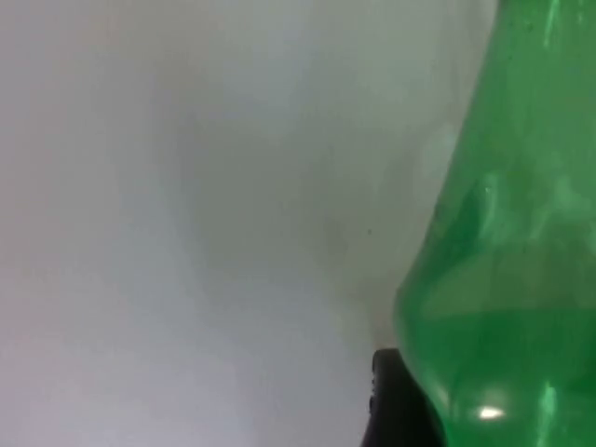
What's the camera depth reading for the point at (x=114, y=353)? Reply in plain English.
About 13.0 cm from the camera.
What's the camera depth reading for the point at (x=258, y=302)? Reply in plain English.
About 13.0 cm from the camera.
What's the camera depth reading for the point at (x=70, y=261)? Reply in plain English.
About 12.4 cm from the camera.
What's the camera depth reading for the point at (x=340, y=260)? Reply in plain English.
About 12.9 cm from the camera.
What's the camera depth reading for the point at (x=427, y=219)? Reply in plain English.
About 12.8 cm from the camera.
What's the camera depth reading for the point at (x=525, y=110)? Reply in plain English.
About 11.2 cm from the camera.
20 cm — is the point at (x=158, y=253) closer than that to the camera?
Yes.
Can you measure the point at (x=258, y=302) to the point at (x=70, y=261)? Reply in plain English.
approx 4.2 cm
